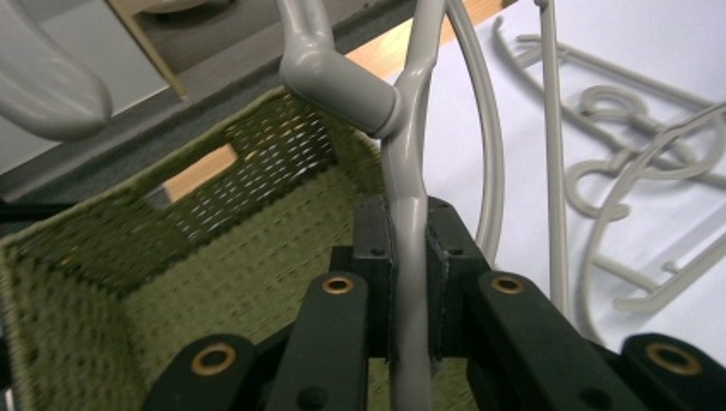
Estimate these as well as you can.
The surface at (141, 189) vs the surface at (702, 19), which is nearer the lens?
the surface at (141, 189)
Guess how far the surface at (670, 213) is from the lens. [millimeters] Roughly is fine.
about 334 mm
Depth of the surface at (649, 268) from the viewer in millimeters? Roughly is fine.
about 312 mm
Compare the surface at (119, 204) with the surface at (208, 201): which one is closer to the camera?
the surface at (119, 204)
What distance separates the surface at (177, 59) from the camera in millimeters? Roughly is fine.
about 1481 mm
